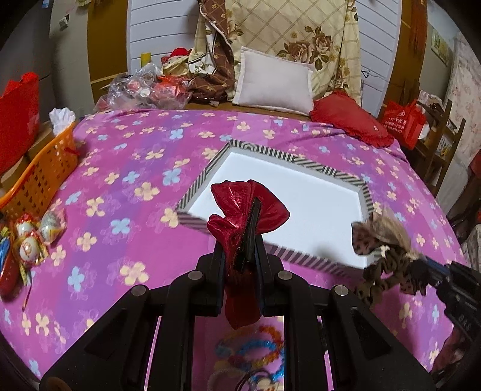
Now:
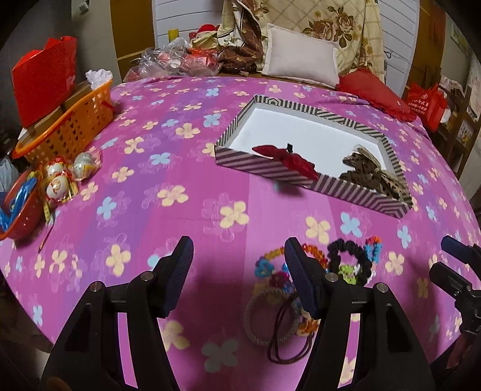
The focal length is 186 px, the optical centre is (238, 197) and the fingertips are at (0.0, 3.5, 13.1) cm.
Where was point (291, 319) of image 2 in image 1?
[249, 389]
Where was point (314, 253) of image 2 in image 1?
[272, 333]
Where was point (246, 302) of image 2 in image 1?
[208, 376]
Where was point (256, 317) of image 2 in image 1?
[217, 388]
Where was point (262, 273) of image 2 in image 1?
[221, 354]
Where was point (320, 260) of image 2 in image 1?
[276, 340]
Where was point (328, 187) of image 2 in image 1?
[287, 255]
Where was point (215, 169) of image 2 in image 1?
[174, 241]
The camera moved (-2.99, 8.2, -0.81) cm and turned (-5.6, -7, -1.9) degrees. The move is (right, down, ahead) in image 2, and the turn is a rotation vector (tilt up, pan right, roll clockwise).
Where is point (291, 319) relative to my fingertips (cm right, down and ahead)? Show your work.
Match in image 1: (249, 389)
Lens distortion: too large to triangulate
Depth by eye ≈ 15.0 cm
Right of the camera ≈ 5.3 cm
Down from the camera ≈ 12.1 cm
From the fingertips = (right, down, depth) - fingertips = (5.3, 12.1, 15.0) - (0.0, 3.5, 13.1) = (5.3, 8.6, 1.9) cm
Would closing now pinch that exact spot? no
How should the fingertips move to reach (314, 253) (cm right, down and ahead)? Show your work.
Match in image 1: (272, 333)
Lens distortion: too large to triangulate
Depth by eye ≈ 19.1 cm
Right of the camera ≈ 8.7 cm
Down from the camera ≈ 6.4 cm
From the fingertips = (right, down, depth) - fingertips = (8.7, 6.4, 19.1) - (0.0, 3.5, 13.1) = (8.7, 2.9, 6.0) cm
Would closing now pinch that exact spot? no
